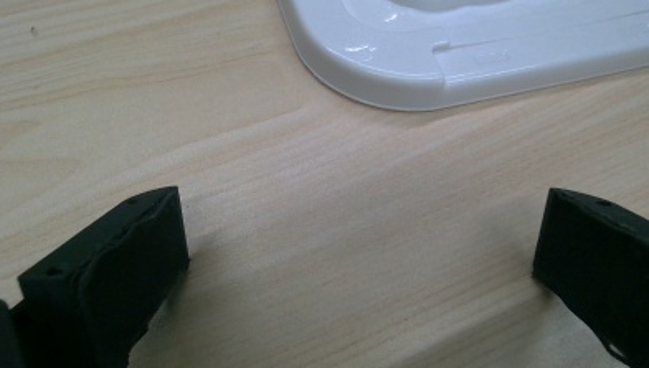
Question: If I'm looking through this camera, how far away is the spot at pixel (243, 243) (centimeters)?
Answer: 10.0 centimeters

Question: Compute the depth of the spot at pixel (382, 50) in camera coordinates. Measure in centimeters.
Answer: 11.5 centimeters

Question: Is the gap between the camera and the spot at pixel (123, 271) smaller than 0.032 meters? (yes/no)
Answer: no

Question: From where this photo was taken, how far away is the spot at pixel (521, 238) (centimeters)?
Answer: 10.0 centimeters

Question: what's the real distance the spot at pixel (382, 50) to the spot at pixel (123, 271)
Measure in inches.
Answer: 3.7 inches

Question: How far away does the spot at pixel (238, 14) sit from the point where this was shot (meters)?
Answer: 0.142 meters

